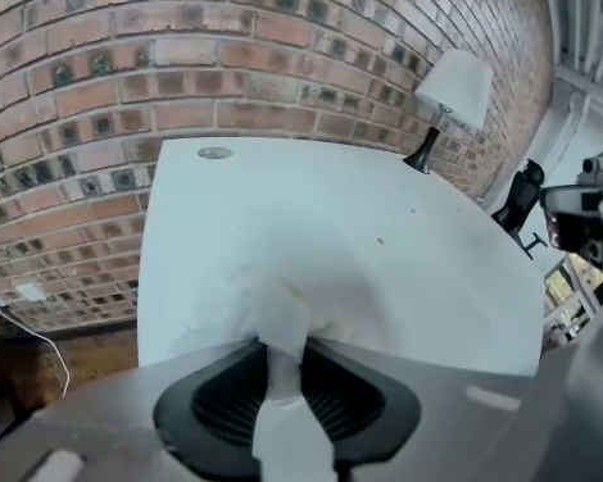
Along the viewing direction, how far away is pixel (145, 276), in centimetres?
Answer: Approximately 11.7 centimetres.
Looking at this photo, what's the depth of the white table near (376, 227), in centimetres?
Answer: Looks like 24.0 centimetres.
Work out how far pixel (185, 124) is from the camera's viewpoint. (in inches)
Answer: It's about 12.0 inches away.
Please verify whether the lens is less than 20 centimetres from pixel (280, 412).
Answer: yes
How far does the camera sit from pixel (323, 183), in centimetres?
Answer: 28.9 centimetres or so.
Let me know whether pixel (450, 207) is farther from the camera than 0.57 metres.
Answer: no
